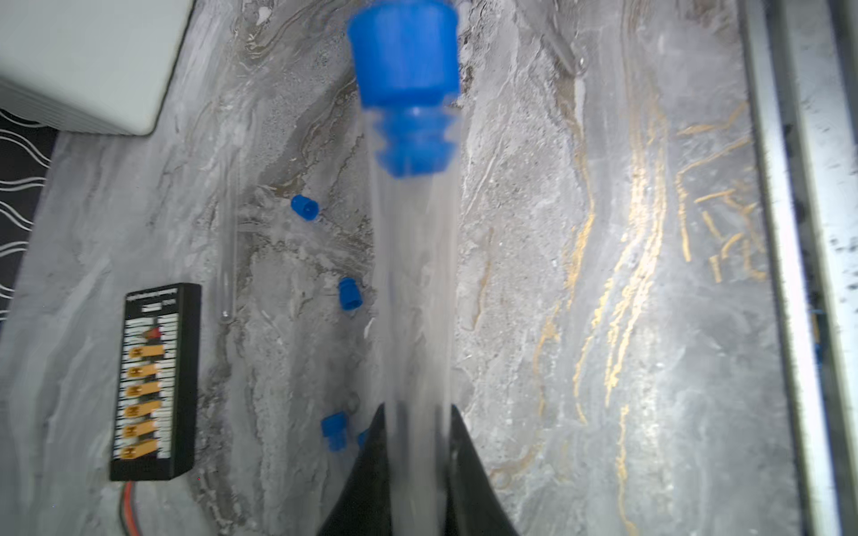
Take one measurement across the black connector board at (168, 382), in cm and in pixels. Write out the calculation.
Physical size ≈ 6.7 cm
Endpoints: (119, 380), (196, 384)
Size in pixels = √((196 − 119)² + (384 − 380)²) = 77 px
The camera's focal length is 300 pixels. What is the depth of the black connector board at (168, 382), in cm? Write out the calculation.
Depth = focal length × physical size ÷ size in pixels = 300 × 6.7 ÷ 77 = 26.1 cm
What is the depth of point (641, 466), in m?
0.17
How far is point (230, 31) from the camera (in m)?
0.32
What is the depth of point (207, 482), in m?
0.24
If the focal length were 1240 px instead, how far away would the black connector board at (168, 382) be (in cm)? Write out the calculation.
Depth = focal length × physical size ÷ size in pixels = 1240 × 6.7 ÷ 77 = 107.9 cm
